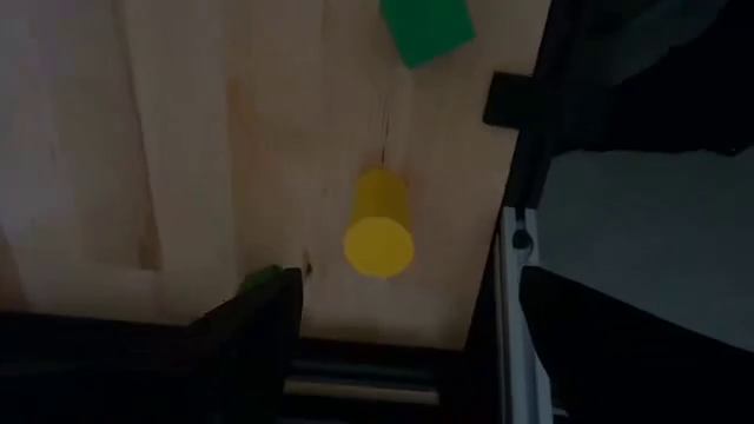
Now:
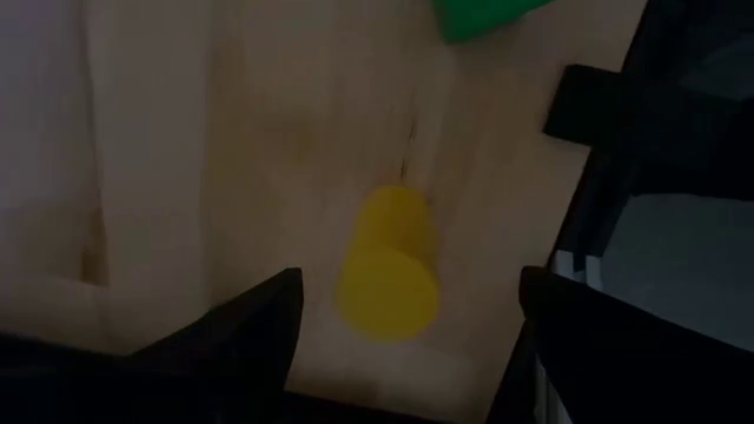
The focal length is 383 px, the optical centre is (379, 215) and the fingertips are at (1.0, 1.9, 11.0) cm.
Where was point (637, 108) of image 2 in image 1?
[546, 102]
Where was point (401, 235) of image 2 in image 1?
[385, 205]
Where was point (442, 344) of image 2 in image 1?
[424, 285]
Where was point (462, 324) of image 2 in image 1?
[438, 268]
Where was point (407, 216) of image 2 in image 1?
[388, 192]
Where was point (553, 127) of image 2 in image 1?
[489, 119]
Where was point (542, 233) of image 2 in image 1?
[490, 194]
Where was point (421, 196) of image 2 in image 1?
[397, 174]
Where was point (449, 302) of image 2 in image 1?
[426, 252]
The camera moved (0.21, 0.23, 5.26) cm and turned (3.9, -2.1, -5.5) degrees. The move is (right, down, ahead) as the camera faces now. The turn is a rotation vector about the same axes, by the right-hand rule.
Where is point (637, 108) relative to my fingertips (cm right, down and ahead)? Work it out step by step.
Match in image 1: (546, 102)
Lens distortion: small
Without the rotation = (546, 102) rotated by (-3.9, 2.1, 5.5) degrees = (569, 145)
Parallax in x = 569 − 637 = -68 px
Pixels from centre = 569 − 379 = 190 px
Depth = (focal length × move right − pixels from centre × move ahead) / parallax = (383 × 0.21 − 190 × 5.26) / (-68) = (80.43 − 999.4) / (-68) = -918.97 / (-68) = 13.5 cm
Right of the camera = (x − centre x) × depth / focal length = (637 − 379) × 13.5 / 383 = 9.1 cm
Down from the camera = (y − centre y) × depth / focal length = (108 − 215) × 13.5 / 383 = -3.8 cm
Offset = (right, down, depth) − fingertips = (9.1, -3.8, 13.5) − (1.0, 1.9, 11.0) = (8.1, -5.7, 2.5) cm
Is that point where the fingertips would close? no
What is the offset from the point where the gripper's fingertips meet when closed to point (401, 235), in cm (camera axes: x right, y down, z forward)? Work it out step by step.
Match in image 1: (385, 205)
Lens distortion: small
Without the rotation = (385, 205) rotated by (-3.9, 2.1, 5.5) degrees = (399, 232)
Parallax in y = 232 − 235 = -3 px, too small to triangulate
Depth ≈ 10.7 cm
Right of the camera = (x − centre x) × depth / focal length = (401 − 379) × 10.7 / 383 = 0.6 cm
Down from the camera = (y − centre y) × depth / focal length = (235 − 215) × 10.7 / 383 = 0.6 cm
Offset = (right, down, depth) − fingertips = (0.6, 0.6, 10.7) − (1.0, 1.9, 11.0) = (-0.4, -1.3, -0.3) cm
Is that point where the fingertips would close? maybe
